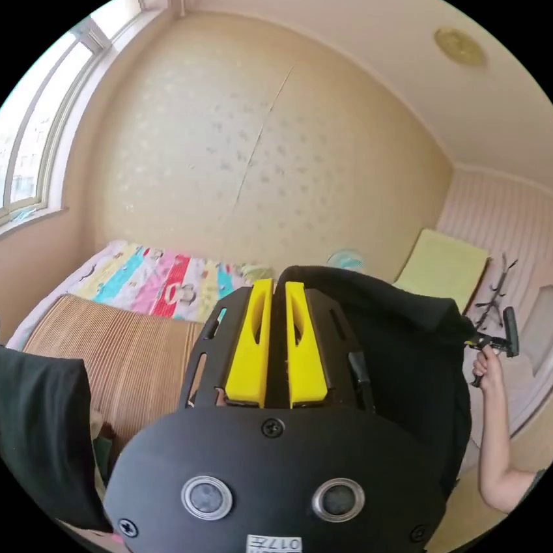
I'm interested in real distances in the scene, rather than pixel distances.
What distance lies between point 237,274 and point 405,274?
231.8cm

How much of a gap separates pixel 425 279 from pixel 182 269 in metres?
2.799

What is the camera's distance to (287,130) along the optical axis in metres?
1.261

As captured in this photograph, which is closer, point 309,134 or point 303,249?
point 309,134

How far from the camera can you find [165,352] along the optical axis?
0.662 metres

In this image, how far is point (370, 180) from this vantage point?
1620 mm

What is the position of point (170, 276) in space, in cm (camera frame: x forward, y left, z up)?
(117.4, 74.6, 0.6)

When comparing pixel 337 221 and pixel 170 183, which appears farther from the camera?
pixel 337 221

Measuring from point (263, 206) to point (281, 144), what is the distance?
56.5cm

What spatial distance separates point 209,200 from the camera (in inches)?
55.05

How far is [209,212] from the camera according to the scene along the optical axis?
4.709 ft

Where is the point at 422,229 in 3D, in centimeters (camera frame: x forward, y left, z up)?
(212.3, -211.1, 70.8)

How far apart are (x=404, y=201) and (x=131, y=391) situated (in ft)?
9.301

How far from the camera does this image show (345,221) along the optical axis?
1774 mm

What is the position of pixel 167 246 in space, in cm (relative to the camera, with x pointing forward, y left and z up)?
(145.7, 95.9, 27.1)

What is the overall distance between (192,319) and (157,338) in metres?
0.226

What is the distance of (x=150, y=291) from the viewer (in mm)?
968

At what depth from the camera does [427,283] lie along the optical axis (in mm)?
1945

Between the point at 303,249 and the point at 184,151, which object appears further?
the point at 303,249

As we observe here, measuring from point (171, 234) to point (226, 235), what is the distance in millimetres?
490

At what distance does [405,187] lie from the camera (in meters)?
1.742
